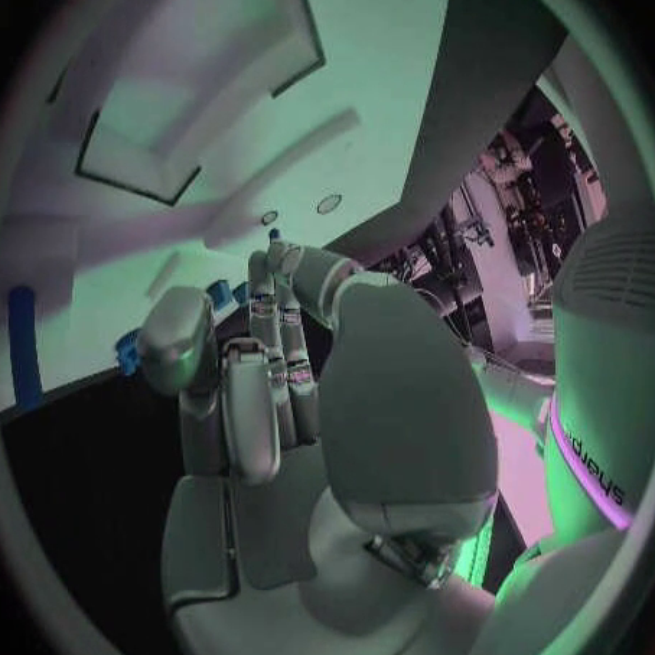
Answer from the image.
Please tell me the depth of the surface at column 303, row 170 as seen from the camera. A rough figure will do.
4 inches.

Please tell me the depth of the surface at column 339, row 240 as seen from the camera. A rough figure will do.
10 inches.

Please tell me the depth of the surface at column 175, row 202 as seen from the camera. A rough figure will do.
2 inches.

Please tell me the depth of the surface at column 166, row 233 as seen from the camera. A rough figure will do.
3 inches.

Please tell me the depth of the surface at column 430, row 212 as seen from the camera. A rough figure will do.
14 inches.

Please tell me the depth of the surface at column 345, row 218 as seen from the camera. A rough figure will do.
8 inches.

